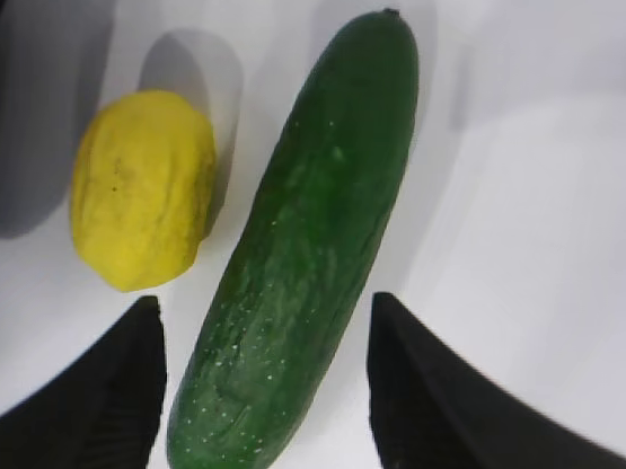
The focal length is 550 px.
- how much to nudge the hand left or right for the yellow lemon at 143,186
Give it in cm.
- left 4.1 centimetres
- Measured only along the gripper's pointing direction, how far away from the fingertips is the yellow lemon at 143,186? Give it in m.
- 0.088 metres
